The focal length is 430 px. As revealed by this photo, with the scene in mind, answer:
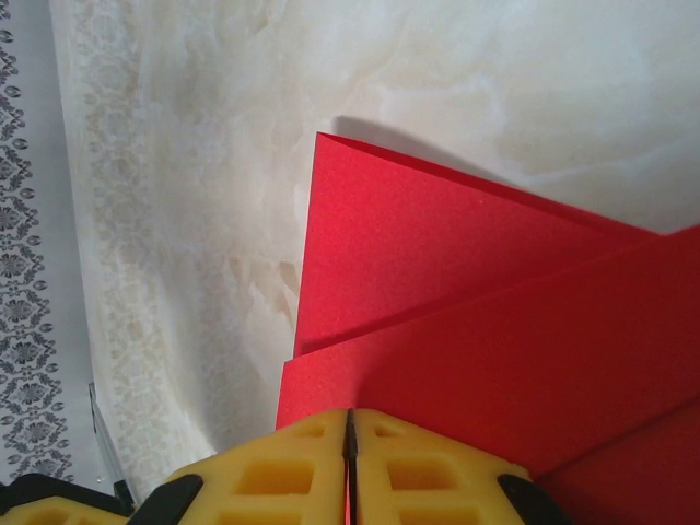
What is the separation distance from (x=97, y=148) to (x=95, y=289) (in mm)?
173

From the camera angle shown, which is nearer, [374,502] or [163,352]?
[374,502]

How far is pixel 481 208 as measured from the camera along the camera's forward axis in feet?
0.215

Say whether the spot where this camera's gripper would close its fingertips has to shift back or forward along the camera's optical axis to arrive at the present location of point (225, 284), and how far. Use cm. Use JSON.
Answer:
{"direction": "forward", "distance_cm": 6.7}

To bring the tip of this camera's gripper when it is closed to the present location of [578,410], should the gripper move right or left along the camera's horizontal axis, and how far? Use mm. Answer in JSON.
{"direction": "right", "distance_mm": 30}

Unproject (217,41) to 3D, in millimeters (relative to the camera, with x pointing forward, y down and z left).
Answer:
(141, -75, 44)

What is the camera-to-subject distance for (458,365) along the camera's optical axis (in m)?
0.072

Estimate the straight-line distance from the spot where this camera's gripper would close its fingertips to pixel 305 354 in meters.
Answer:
0.022

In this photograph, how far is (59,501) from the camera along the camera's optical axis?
0.137 metres

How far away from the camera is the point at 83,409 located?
24.25 inches

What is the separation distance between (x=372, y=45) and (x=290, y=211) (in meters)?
0.048

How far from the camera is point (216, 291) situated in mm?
169

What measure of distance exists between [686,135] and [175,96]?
0.181 m

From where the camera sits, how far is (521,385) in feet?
0.209

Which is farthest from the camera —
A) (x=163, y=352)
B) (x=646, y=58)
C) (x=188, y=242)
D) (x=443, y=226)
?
(x=163, y=352)

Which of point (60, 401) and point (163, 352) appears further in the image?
point (60, 401)

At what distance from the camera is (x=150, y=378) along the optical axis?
0.288 m

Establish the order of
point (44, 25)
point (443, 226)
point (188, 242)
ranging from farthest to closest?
point (44, 25)
point (188, 242)
point (443, 226)

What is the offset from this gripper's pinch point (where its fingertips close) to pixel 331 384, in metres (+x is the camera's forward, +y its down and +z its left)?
(0.006, -0.008, 0.005)

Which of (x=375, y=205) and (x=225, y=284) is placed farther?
(x=225, y=284)

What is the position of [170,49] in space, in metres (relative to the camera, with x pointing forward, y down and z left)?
(0.178, -0.091, 0.075)

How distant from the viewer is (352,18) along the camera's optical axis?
8.8 centimetres

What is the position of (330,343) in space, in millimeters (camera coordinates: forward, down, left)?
(100, 18, 4)

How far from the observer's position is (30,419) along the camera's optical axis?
57.8 centimetres

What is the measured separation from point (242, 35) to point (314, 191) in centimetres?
6.4

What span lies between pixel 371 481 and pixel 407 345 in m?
0.025

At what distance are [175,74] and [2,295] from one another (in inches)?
20.61
